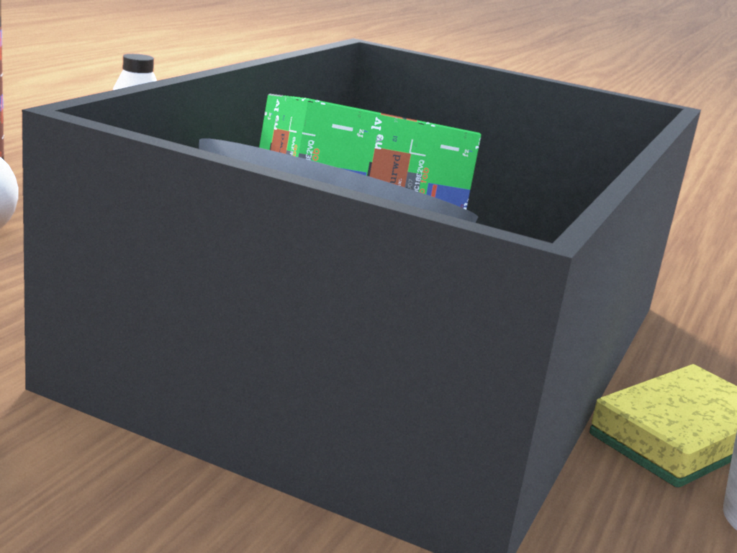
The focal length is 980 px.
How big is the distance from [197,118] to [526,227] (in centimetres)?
31.3

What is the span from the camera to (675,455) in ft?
1.867

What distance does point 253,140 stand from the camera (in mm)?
727

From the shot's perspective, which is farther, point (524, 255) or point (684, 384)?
point (684, 384)

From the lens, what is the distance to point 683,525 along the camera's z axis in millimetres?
540

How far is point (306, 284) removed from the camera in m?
0.475

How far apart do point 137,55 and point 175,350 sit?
527mm

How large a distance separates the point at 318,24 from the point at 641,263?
145.8 centimetres

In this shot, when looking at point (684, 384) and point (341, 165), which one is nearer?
point (341, 165)

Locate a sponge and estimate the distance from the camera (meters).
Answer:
(671,424), 0.589 meters

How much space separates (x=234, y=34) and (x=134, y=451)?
134.3 cm

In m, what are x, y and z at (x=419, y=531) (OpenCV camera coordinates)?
(0.026, 0.128, 0.491)

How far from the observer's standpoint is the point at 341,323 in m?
0.473

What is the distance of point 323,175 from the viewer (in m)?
0.539

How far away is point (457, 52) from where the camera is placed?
188.8cm

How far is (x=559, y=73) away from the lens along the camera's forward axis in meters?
1.822

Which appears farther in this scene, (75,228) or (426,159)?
(426,159)

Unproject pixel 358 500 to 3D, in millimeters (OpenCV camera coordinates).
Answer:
(-5, 114, 502)
